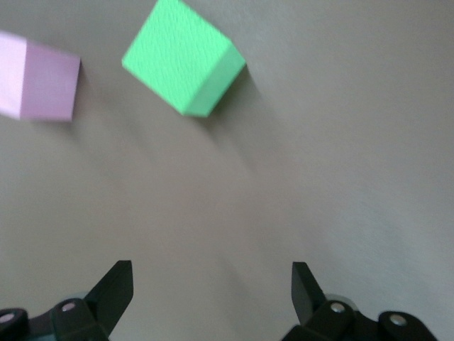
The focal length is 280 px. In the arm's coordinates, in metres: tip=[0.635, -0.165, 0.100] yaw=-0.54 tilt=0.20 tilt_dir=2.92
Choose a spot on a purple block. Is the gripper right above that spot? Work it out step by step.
Purple block: at (38, 74)
Spot straight below the gripper: (239, 221)
Gap right in the picture ~ -0.167 m
Gap up in the picture ~ 0.139 m
Picture right, in the arm's axes = (cos(yaw), sin(yaw)) = (cos(-0.54), sin(-0.54)) = (0.858, -0.514)
Picture up, in the arm's axes = (-sin(yaw), cos(yaw)) = (0.514, 0.858)
Move = gap right * picture right + gap up * picture up = -0.167 * (0.858, -0.514) + 0.139 * (0.514, 0.858) = (-0.072, 0.205) m
Goal = tip + move = (0.635, -0.165) + (-0.072, 0.205) = (0.563, 0.040) m
Distance to move = sqrt((-0.072)**2 + 0.205**2) = 0.217 m
Lined up (within 0.02 m)? 0.217 >= 0.02, so no
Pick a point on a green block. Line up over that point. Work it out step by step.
Green block: at (180, 56)
Spot straight below the gripper: (239, 221)
Gap right in the picture ~ -0.031 m
Gap up in the picture ~ 0.139 m
Picture right, in the arm's axes = (cos(yaw), sin(yaw)) = (cos(-0.54), sin(-0.54)) = (0.858, -0.514)
Picture up, in the arm's axes = (-sin(yaw), cos(yaw)) = (0.514, 0.858)
Move = gap right * picture right + gap up * picture up = -0.031 * (0.858, -0.514) + 0.139 * (0.514, 0.858) = (0.045, 0.135) m
Goal = tip + move = (0.635, -0.165) + (0.045, 0.135) = (0.680, -0.030) m
Distance to move = sqrt(0.045**2 + 0.135**2) = 0.142 m
Already lined up (within 0.02 m)? 0.142 >= 0.02, so no
